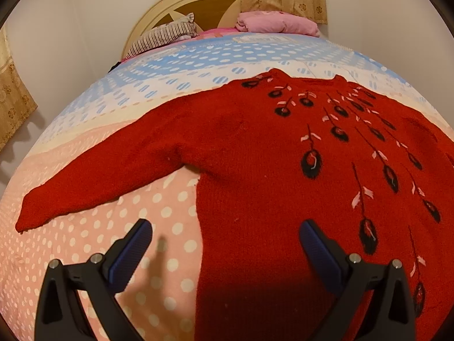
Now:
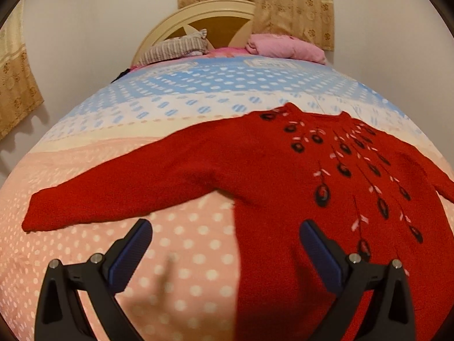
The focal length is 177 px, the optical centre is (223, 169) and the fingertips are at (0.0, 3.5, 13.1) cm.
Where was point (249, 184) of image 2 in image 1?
[223, 155]
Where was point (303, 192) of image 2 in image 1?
[287, 160]
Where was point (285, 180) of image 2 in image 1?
[264, 147]
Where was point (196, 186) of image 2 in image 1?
[164, 164]
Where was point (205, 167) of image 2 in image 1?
[175, 143]
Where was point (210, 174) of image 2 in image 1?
[180, 149]
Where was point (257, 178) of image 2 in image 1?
[233, 148]
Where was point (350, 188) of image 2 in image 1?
[348, 154]
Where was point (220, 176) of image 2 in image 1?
[192, 150]
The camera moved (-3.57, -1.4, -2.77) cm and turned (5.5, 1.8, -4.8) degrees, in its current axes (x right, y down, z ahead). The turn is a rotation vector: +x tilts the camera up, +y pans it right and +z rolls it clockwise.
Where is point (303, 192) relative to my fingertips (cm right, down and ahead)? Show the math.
In image 1: (287, 160)
Lens distortion: too large to triangulate
Estimated depth ≈ 17.5 cm
Right of the camera ≈ 8.5 cm
Down from the camera ≈ 2.5 cm
Offset = (right, down, depth) - fingertips = (8.5, 2.5, 17.5) - (0.0, 3.5, 13.1) = (8.5, -1.0, 4.4) cm
Between the fingers? no
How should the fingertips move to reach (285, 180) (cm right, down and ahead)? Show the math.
In image 1: (264, 147)
Lens distortion: too large to triangulate
Estimated depth ≈ 18.9 cm
Right of the camera ≈ 6.9 cm
Down from the camera ≈ 1.2 cm
Offset = (right, down, depth) - fingertips = (6.9, 1.2, 18.9) - (0.0, 3.5, 13.1) = (6.9, -2.3, 5.8) cm
Between the fingers? no
